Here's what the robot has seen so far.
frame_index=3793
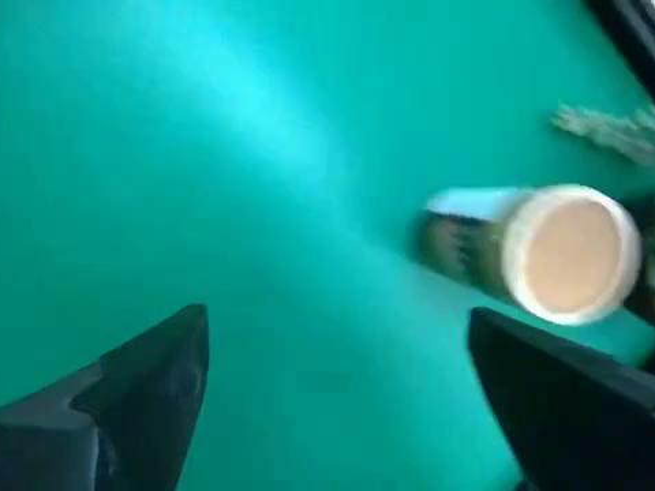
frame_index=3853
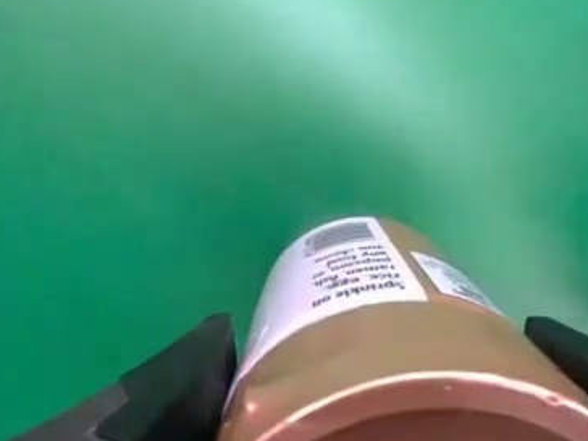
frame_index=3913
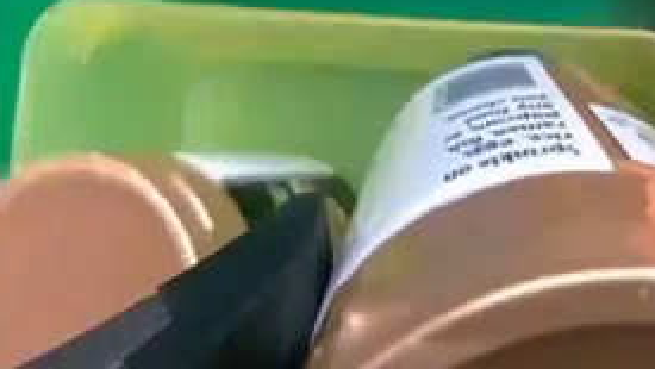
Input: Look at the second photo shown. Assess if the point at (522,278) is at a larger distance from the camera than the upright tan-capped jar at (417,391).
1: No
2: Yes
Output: 2
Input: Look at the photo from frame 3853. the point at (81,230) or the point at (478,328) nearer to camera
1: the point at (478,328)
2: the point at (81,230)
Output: 1
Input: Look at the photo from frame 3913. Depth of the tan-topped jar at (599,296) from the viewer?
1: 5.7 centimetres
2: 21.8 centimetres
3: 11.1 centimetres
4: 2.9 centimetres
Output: 1
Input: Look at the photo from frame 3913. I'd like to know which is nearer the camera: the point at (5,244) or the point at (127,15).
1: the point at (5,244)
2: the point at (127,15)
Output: 1
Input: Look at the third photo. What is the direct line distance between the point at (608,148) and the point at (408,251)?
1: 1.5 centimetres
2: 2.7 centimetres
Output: 2
